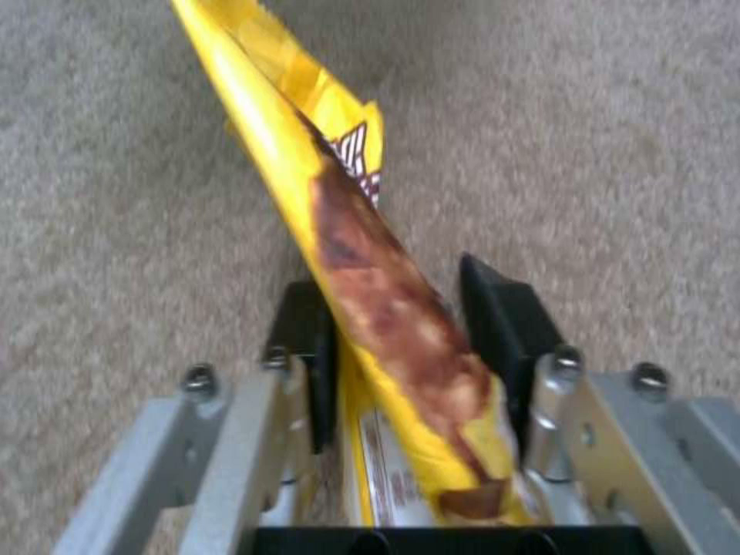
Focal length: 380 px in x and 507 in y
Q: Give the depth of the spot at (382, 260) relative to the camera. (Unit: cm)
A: 9.1 cm.
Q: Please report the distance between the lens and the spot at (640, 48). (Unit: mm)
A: 181 mm.
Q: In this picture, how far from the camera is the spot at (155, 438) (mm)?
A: 69 mm.
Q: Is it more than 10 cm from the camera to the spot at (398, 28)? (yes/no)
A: Yes.
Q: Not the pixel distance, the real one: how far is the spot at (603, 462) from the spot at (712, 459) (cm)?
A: 1.9 cm.
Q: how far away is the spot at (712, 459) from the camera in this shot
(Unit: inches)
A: 2.6 in.
